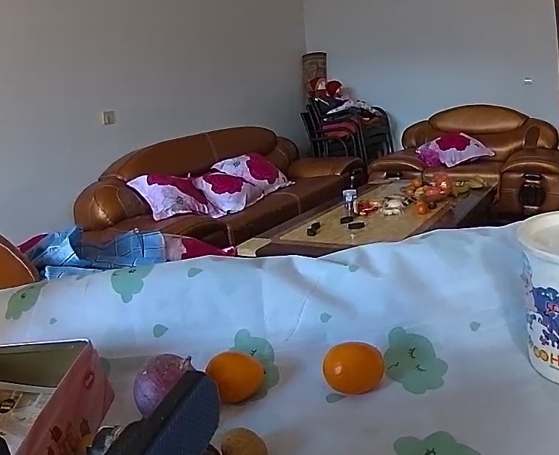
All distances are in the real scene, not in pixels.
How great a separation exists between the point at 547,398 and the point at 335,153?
12.935ft

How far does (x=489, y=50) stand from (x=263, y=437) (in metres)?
4.276

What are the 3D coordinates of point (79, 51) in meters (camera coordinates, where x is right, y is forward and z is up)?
(-1.397, 2.590, 1.131)

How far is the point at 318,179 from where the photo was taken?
3.424m

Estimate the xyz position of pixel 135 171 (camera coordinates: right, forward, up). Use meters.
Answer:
(-0.936, 2.743, 0.354)

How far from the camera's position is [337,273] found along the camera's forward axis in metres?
0.361

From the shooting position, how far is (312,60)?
460.4 centimetres

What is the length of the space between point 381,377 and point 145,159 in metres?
2.791

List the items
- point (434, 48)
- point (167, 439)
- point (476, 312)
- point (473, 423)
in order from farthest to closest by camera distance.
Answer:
point (434, 48) → point (476, 312) → point (473, 423) → point (167, 439)

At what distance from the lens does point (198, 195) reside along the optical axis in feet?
8.622

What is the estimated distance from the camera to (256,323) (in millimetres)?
352

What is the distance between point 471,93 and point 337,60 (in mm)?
1457

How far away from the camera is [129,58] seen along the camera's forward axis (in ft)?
9.604

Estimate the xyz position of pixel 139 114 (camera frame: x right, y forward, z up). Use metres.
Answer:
(-1.045, 3.049, 0.800)

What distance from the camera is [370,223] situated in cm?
180.2

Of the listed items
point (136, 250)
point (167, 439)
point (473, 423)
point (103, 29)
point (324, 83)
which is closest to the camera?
point (167, 439)

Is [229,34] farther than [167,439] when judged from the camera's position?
Yes

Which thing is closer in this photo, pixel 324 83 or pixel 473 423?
pixel 473 423

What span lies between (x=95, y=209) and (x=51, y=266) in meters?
1.249

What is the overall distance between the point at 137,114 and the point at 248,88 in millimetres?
1249

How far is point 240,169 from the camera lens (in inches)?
121.81

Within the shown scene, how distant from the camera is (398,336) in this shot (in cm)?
32.0
